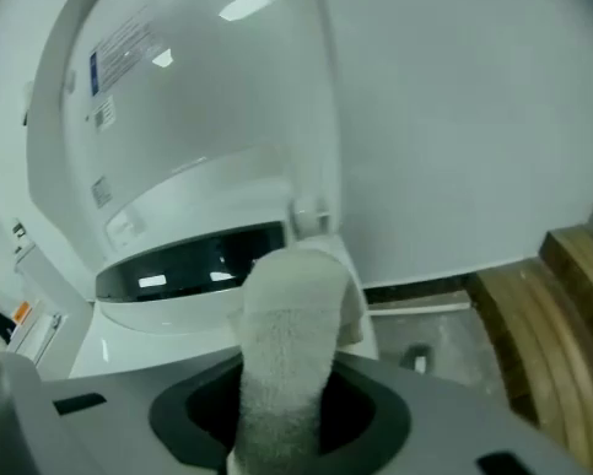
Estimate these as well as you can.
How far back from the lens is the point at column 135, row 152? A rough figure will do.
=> I'd estimate 0.17 m.
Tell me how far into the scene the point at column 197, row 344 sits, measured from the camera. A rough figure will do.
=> The depth is 0.13 m.
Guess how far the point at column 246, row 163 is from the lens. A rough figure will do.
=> Close to 0.18 m.
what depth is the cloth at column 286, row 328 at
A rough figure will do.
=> 0.07 m from the camera.
